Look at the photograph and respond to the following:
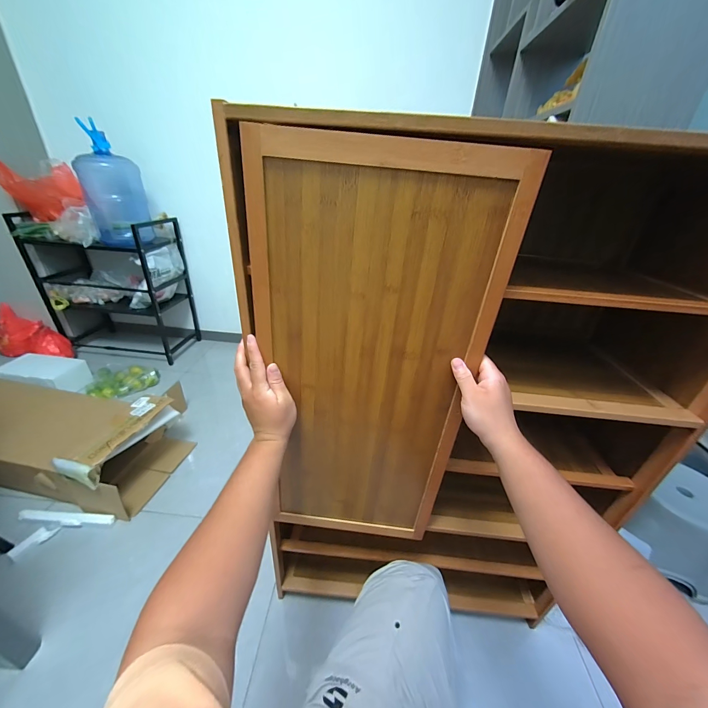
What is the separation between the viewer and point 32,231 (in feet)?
4.693

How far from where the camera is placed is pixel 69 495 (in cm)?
92.6

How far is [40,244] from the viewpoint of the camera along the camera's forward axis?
4.880 feet

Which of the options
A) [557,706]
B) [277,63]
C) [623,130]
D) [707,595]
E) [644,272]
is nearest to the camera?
[623,130]

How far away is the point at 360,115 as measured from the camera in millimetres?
297

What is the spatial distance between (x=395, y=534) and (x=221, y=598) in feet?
1.248

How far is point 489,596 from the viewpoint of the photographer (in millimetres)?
815

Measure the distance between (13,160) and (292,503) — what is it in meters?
1.848

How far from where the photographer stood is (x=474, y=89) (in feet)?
4.119

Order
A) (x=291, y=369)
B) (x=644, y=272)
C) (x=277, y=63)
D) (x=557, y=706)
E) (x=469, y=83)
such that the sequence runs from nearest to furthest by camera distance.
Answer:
(x=291, y=369), (x=644, y=272), (x=557, y=706), (x=469, y=83), (x=277, y=63)

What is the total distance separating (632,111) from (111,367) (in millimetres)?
2112

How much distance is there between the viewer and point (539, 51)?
1.002m

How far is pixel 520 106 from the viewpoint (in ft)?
3.226

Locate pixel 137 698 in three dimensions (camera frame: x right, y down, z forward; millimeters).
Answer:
(-148, 236, 208)

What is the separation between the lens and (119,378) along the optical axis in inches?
57.79

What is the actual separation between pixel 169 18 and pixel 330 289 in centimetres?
182.2

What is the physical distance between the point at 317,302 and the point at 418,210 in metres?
0.159

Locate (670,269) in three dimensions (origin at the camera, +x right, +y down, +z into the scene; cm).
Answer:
(52.7, -14.1, 50.7)

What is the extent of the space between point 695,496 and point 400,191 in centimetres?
121.0

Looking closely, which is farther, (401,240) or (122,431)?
(122,431)

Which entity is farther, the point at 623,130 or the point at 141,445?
the point at 141,445

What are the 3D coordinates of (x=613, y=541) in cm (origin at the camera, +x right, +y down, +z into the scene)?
(24.5, 17.8, 28.8)

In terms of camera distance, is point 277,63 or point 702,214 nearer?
point 702,214
